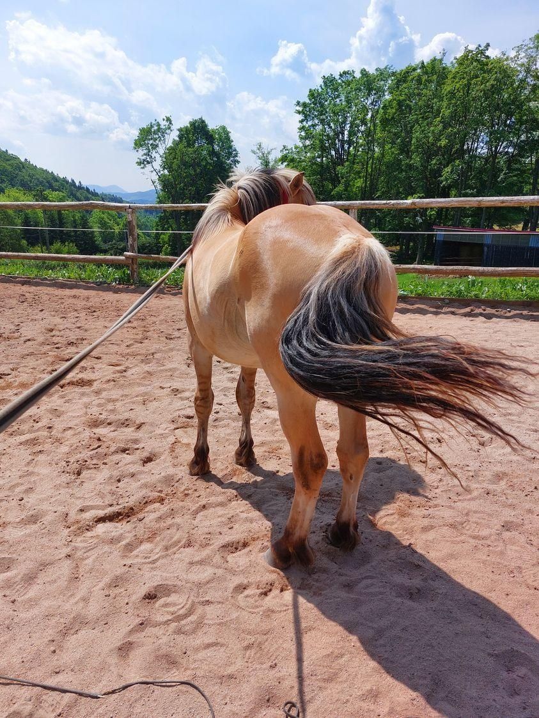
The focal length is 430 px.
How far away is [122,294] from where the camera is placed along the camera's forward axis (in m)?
8.89

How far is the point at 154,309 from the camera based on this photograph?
7.40 m

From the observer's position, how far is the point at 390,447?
3.27 metres

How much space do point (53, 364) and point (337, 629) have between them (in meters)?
4.10

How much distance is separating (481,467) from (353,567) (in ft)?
4.33

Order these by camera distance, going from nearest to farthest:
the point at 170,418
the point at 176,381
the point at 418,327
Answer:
the point at 170,418
the point at 176,381
the point at 418,327

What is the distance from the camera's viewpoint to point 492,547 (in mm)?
2205

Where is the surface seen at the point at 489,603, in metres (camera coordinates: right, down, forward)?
(0.97, 1.08, 1.88)

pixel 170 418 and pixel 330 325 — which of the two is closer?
pixel 330 325

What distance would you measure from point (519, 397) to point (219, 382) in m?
3.39

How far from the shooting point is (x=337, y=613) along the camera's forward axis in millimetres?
1852

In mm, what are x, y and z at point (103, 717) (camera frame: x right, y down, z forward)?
(-564, 1220, 1454)

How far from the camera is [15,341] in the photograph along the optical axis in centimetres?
542

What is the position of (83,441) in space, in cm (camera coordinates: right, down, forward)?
(-143, 63, 327)

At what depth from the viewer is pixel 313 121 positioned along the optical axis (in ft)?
106

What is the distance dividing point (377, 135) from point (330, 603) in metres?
34.7

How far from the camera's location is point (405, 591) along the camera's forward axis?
1955mm

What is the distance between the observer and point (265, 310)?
1.85 metres

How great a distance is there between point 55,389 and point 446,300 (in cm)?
613

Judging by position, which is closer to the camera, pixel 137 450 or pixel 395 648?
pixel 395 648

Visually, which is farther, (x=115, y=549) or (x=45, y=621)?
(x=115, y=549)

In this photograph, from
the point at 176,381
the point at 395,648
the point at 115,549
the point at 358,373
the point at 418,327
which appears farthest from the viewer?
the point at 418,327

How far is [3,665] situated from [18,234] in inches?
2049
